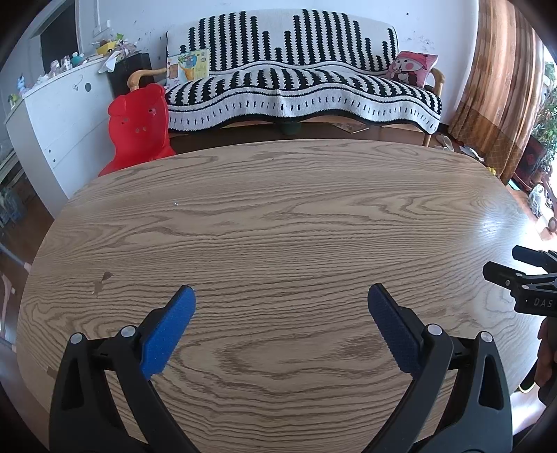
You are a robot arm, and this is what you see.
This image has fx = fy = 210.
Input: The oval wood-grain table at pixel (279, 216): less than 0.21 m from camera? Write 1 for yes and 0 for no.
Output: 0
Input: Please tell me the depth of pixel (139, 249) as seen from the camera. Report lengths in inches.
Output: Somewhere near 9.5 in.
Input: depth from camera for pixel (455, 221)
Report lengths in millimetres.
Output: That's 257 mm.
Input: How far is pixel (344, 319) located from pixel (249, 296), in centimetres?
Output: approx 9.6 cm
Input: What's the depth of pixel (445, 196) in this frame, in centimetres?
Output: Roughly 29.6 cm from the viewpoint.
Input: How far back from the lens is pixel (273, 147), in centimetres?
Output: Pixel (273, 147) sits about 38.8 cm away.
